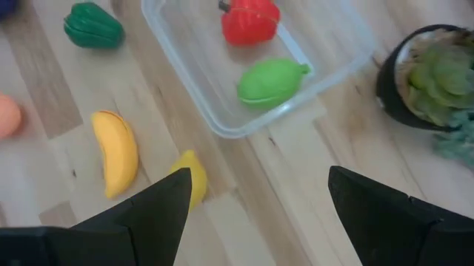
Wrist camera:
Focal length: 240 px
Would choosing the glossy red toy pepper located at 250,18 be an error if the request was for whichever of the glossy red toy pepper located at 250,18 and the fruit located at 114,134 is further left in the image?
yes
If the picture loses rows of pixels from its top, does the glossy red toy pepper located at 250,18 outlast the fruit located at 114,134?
no
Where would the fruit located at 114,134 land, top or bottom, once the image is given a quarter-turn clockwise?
top
